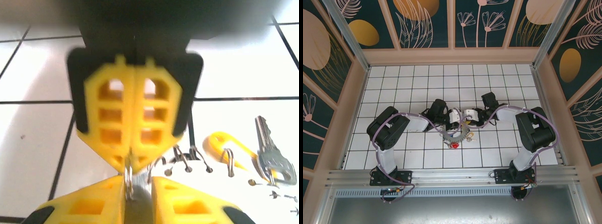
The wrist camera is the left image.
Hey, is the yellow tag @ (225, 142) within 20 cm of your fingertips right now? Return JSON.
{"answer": true}
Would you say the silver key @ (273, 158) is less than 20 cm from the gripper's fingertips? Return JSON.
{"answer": true}
